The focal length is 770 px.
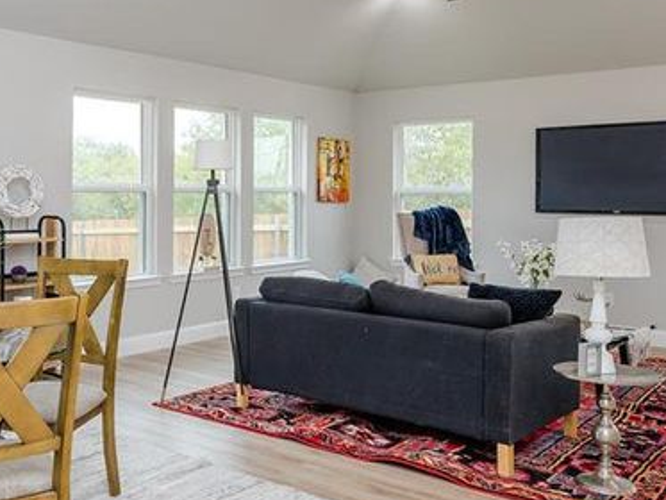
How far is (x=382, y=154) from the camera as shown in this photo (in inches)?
336

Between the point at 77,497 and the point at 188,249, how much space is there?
3645mm

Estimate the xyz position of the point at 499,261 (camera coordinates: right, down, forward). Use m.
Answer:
(1.56, 0.10, 7.92)

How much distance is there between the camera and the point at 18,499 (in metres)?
2.10

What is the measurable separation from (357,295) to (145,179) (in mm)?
2781

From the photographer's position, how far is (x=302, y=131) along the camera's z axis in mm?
7971

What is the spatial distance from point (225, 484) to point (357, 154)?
5.68m

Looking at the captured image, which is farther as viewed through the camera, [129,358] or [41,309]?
[129,358]

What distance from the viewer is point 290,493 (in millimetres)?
3424

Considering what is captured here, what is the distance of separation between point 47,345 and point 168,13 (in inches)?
167

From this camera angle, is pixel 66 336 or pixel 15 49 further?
pixel 15 49

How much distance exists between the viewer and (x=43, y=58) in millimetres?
5287

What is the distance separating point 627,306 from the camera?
24.4ft

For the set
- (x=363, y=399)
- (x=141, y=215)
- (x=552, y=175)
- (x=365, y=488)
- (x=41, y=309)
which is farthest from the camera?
(x=552, y=175)

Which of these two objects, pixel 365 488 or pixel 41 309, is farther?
pixel 365 488

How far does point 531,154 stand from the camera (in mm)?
7732

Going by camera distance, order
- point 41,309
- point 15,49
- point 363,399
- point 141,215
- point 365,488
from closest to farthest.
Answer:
1. point 41,309
2. point 365,488
3. point 363,399
4. point 15,49
5. point 141,215

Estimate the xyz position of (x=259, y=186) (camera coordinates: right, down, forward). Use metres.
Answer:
(-0.75, -0.63, 7.49)

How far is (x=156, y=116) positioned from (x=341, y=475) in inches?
145

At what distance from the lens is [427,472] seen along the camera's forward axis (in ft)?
12.4

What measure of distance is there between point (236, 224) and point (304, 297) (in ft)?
9.42

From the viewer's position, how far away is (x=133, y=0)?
212 inches

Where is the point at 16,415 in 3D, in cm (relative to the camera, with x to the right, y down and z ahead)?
(-88, 46, 204)
